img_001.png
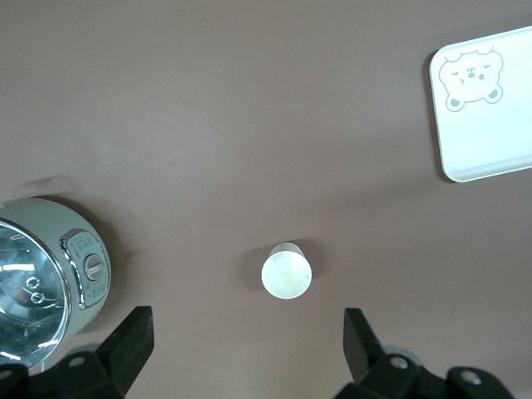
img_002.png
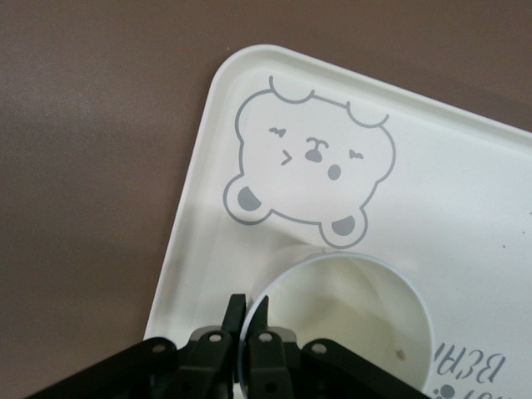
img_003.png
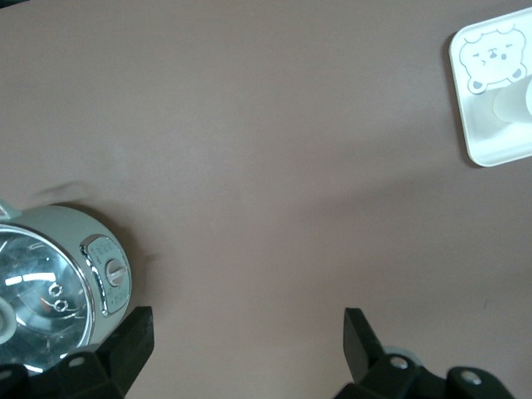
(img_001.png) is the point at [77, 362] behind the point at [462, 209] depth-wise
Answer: No.
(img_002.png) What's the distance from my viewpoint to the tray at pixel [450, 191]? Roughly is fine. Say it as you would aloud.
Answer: Two hundred eleven millimetres.
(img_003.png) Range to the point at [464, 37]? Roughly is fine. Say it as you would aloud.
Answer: Five hundred millimetres.
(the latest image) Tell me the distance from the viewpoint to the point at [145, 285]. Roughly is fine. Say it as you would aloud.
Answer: Five hundred seventy-one millimetres.
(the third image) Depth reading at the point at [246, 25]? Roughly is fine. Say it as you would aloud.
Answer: Five hundred nine millimetres.
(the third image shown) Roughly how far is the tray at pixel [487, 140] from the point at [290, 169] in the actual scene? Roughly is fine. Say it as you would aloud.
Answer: Three hundred twenty-two millimetres.
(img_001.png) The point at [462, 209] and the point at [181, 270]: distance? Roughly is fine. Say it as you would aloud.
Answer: Five hundred five millimetres.
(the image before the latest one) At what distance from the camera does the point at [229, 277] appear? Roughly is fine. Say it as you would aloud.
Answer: Two hundred millimetres.
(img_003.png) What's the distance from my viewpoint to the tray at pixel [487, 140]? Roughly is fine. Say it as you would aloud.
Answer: Five hundred eighteen millimetres.
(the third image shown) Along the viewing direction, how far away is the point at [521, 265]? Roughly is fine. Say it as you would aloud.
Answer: Five hundred forty-eight millimetres.
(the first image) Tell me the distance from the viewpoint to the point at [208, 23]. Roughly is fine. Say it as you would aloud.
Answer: Five hundred seventeen millimetres.
